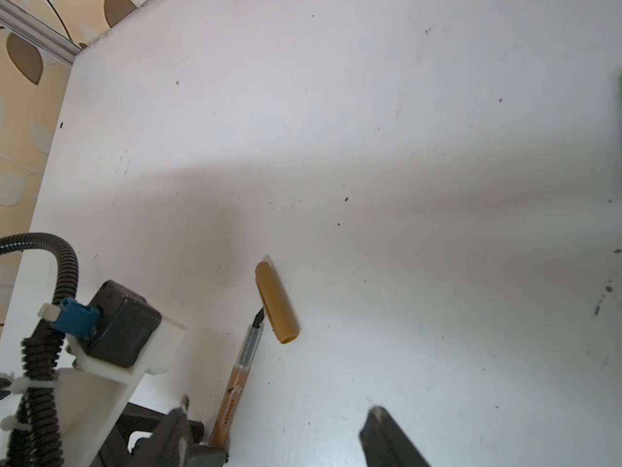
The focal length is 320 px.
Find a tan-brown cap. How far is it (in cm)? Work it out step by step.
Position in the image: (276, 304)
Edges: (258, 263), (291, 340)
Span in pixels = √((291 - 258)² + (340 - 263)²) = 84 px
Real span ≈ 5.8 cm
Distance = focal length · real span / span in pixels = 320 · 5.8 / 84 = 22.1 cm
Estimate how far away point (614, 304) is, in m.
0.139
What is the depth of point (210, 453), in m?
0.222
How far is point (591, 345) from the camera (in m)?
0.141
